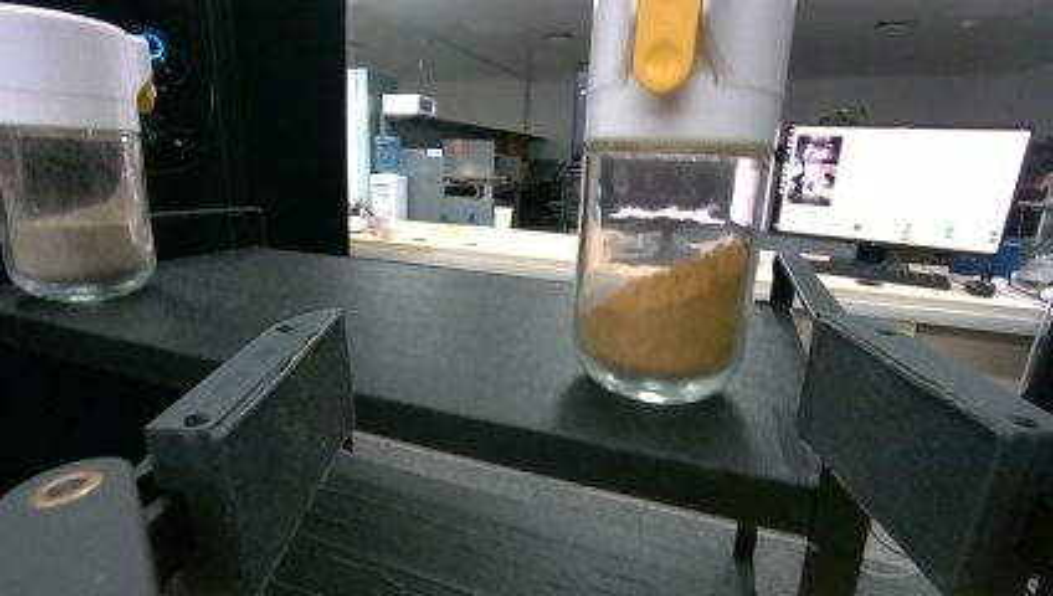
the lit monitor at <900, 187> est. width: 0.36 m
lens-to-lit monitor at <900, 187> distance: 1.67 m
